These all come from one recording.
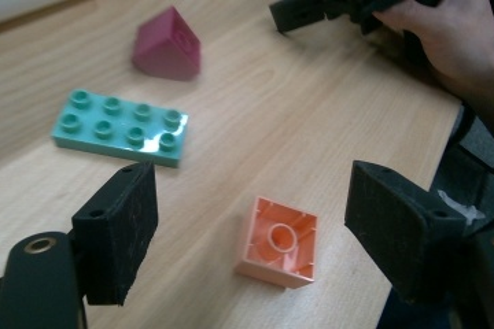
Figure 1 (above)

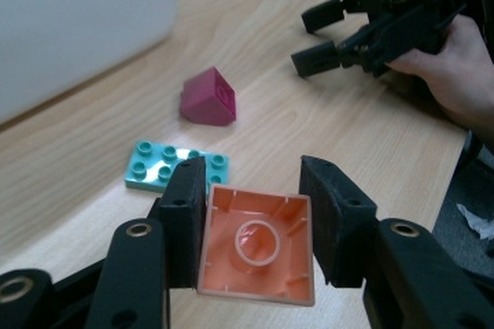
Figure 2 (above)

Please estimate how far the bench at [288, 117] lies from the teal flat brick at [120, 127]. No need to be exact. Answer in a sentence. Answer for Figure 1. I'd say 109 mm.
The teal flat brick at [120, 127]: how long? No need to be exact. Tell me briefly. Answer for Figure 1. Probably 62 mm.
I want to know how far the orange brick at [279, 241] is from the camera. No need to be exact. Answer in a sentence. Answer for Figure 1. Its depth is about 136 mm.
